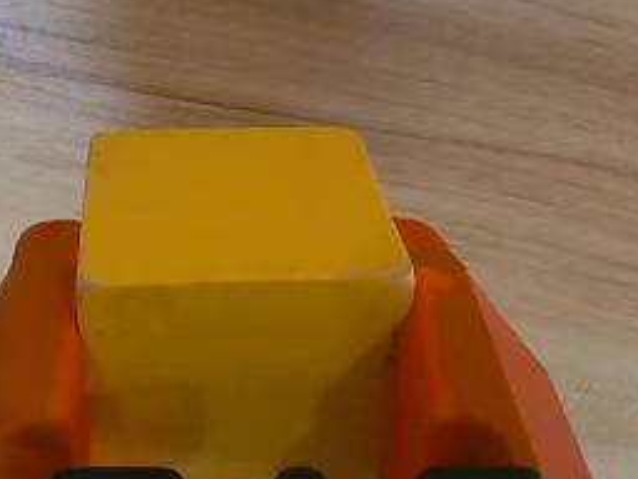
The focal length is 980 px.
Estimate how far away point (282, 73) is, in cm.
18.5
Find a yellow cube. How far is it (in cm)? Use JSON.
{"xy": [240, 250], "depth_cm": 12.0}
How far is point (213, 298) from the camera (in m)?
0.116
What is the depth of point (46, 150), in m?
0.192
